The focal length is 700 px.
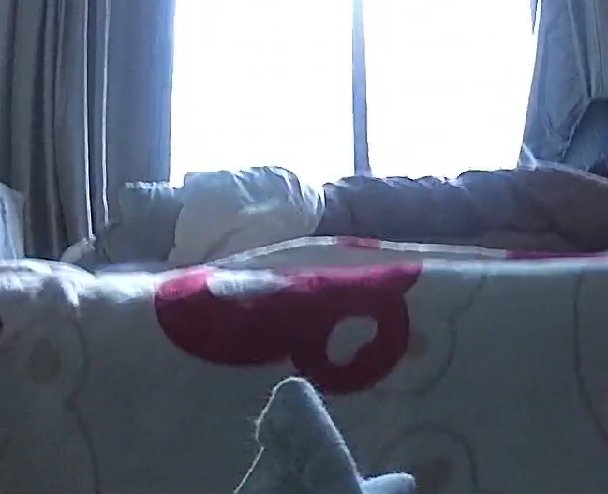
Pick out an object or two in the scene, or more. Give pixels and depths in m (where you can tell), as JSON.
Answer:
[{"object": "garment", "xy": [319, 464], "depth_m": 0.119}, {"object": "window", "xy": [348, 33]}]

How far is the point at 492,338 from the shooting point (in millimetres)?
332

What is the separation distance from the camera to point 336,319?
0.328 m

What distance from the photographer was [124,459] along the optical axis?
0.292 meters

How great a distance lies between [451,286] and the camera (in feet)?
1.111

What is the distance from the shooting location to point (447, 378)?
1.063 feet

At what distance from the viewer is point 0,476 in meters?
0.281

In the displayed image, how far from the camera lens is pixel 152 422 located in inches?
11.78

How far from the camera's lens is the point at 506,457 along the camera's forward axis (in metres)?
0.318

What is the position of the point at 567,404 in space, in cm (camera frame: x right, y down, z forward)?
(13.2, 7.7, 32.9)
